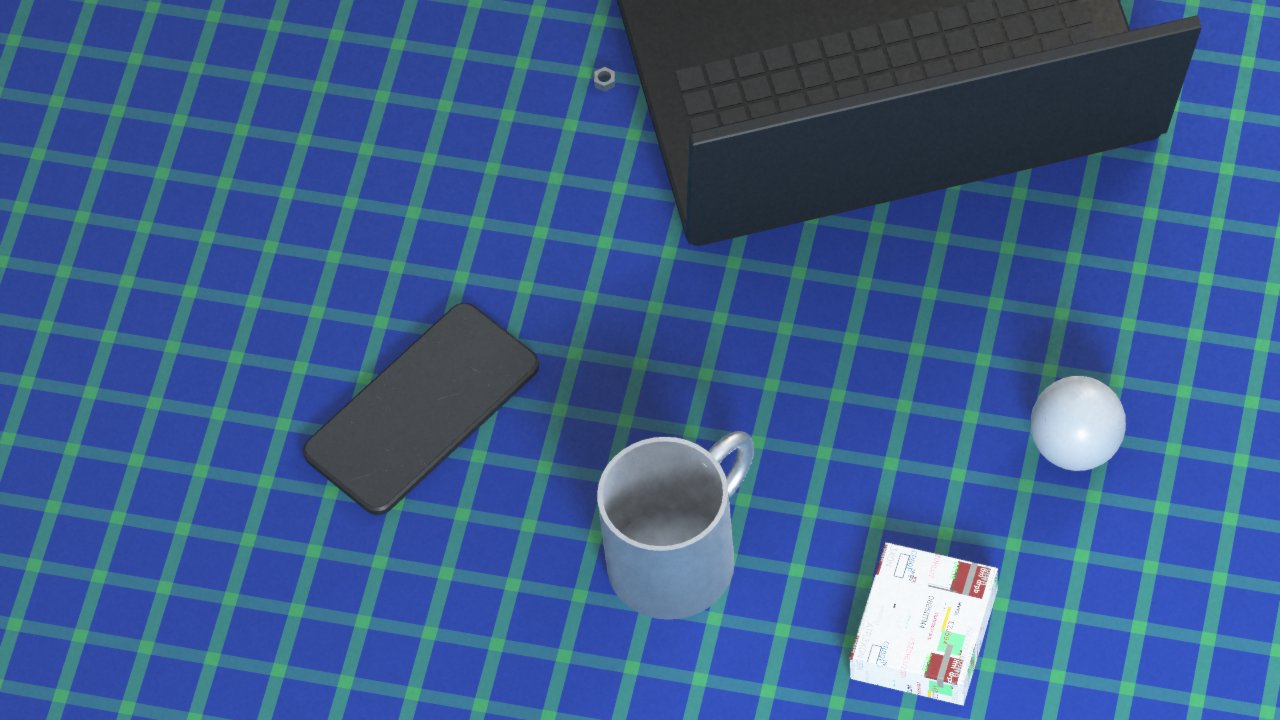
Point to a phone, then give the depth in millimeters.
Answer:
[420,408], 2895 millimeters

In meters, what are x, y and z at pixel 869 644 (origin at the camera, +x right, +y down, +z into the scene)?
(0.134, 0.166, 2.770)

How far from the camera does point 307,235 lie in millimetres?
2976

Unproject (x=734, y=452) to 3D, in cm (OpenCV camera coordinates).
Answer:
(5.7, 5.6, 287.5)

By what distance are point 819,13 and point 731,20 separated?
5.6 cm

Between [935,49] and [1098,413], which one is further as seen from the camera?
[935,49]

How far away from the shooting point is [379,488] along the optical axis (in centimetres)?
286.8

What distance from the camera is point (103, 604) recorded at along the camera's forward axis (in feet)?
9.341

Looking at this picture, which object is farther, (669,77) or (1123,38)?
(669,77)

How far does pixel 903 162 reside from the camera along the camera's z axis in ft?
9.492

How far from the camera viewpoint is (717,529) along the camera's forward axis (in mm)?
2759

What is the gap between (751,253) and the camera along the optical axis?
294.9 centimetres

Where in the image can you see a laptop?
[895,125]

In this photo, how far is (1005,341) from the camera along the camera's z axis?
2.904 meters

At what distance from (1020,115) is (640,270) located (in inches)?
10.28

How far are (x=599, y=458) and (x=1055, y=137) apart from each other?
0.344 meters

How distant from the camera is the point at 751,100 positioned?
2993 millimetres

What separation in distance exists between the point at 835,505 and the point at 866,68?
12.22 inches
